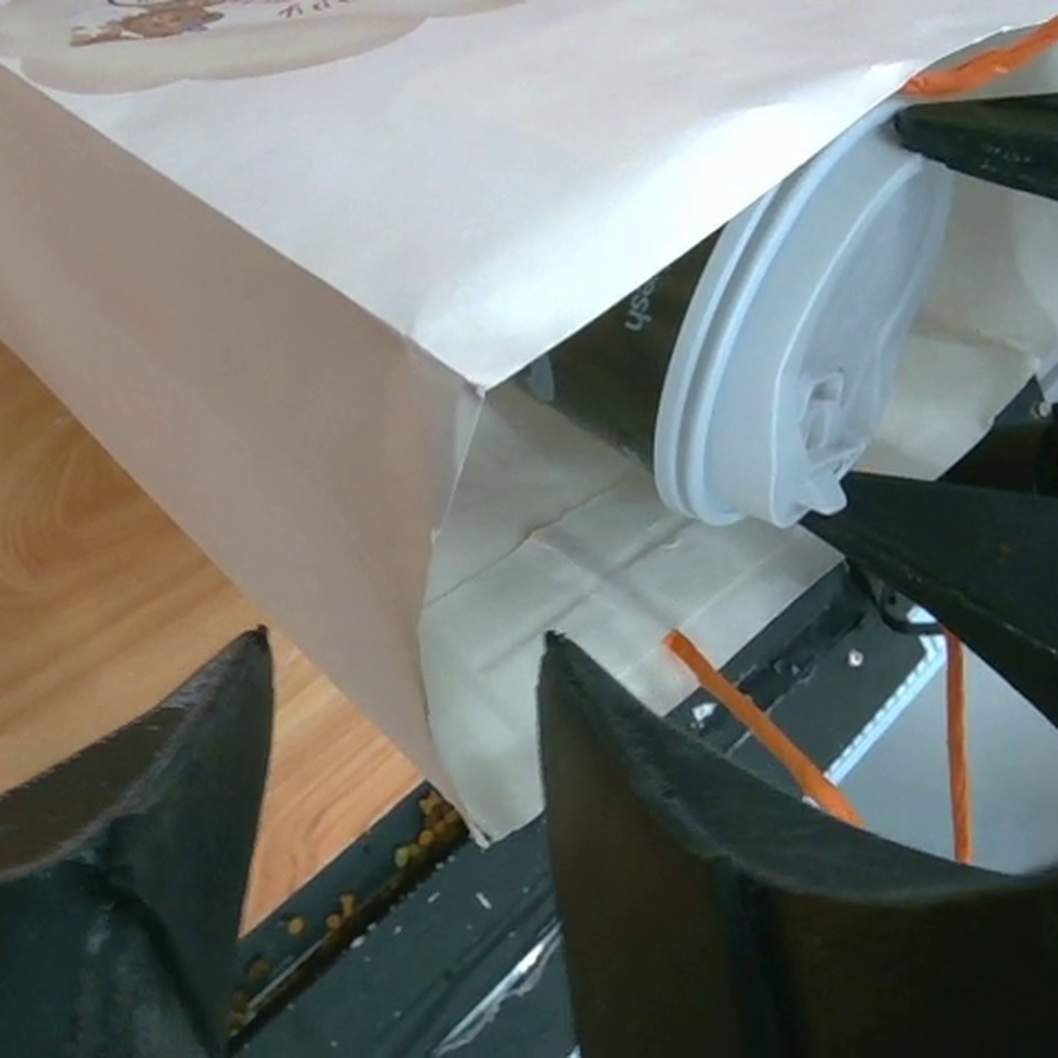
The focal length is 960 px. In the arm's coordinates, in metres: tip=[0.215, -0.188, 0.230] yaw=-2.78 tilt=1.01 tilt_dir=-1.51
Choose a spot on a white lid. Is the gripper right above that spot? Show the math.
White lid: pixel (821, 263)
Spot straight below the gripper: (145, 612)
Gap right in the image ≈ 0.065 m
Gap up in the image ≈ 0.065 m
Image right, in the arm's axes = (cos(yaw), sin(yaw)) = (cos(-2.78), sin(-2.78)) = (-0.935, -0.354)
Image up, in the arm's axes = (-sin(yaw), cos(yaw)) = (0.354, -0.935)
Move = gap right × image right + gap up × image up = 0.065 × (-0.935, -0.354) + 0.065 × (0.354, -0.935) = (-0.038, -0.084) m
New position = tip + move = (0.215, -0.188) + (-0.038, -0.084) = (0.177, -0.272) m
Length of the move = √((-0.038)² + (-0.084)²) = 0.092 m
Lined up (within 0.02 m)? 0.092 ≥ 0.02, so no
